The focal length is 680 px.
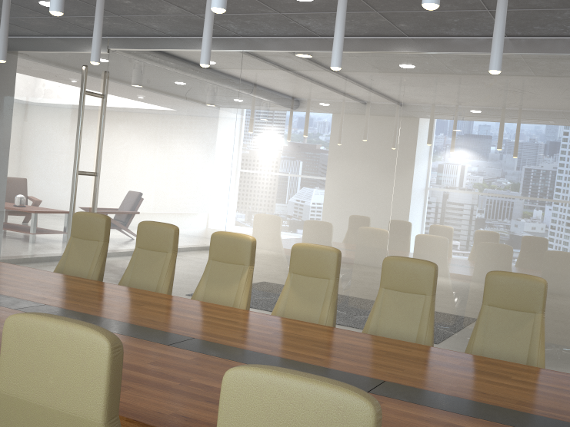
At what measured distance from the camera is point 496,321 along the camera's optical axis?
4.79m

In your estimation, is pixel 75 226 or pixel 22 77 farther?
pixel 22 77

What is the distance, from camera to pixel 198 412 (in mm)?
2866

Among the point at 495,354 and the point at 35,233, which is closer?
the point at 495,354

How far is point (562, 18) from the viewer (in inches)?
222

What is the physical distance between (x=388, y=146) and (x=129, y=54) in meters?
3.68

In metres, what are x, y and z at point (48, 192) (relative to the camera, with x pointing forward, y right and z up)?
(9.33, -3.16, 0.28)

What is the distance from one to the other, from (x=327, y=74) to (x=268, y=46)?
0.80 meters

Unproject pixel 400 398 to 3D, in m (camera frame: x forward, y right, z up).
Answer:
(3.29, 0.56, -0.90)

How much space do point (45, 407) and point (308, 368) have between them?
6.01ft

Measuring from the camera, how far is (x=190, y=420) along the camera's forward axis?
2.76 meters

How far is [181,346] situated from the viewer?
391 cm

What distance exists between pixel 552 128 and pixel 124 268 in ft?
17.6

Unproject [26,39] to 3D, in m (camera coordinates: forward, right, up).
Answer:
(9.50, -3.52, 2.38)

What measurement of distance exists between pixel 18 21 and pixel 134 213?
2708mm

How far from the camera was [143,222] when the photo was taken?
20.8ft

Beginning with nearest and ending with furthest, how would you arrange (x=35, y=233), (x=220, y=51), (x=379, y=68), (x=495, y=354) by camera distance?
(x=495, y=354) → (x=379, y=68) → (x=220, y=51) → (x=35, y=233)

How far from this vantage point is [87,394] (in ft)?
6.57

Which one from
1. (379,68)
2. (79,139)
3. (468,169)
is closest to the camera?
(468,169)

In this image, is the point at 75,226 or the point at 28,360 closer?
the point at 28,360

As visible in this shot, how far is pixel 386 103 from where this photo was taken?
709 centimetres

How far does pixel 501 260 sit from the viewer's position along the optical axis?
6.52 meters

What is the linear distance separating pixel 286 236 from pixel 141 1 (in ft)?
9.43
